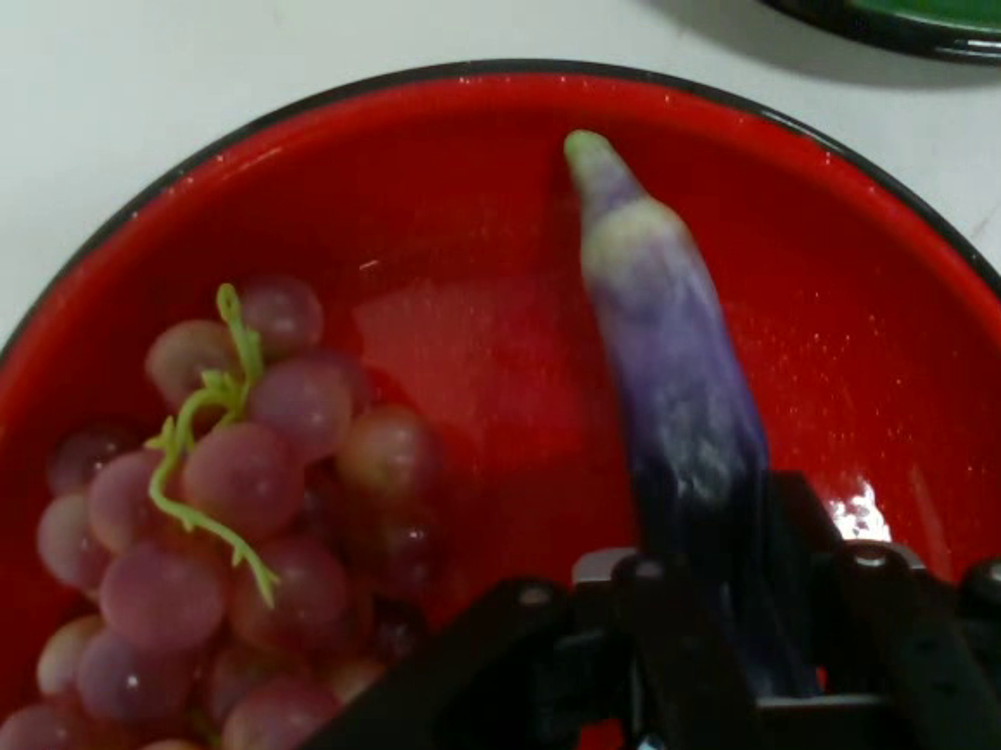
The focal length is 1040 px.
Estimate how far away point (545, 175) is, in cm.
22.3
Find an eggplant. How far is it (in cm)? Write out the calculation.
Location: (694, 432)
Endpoints: (622, 428), (753, 400)
Size in pixels = √((753 - 622)² + (428 - 400)²) = 134 px
Real size ≈ 2.6 cm
Depth = focal length · real size / size in pixels = 1040 · 2.6 / 134 = 20.2 cm
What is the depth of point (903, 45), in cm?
20.6
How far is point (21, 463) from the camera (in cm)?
21.9
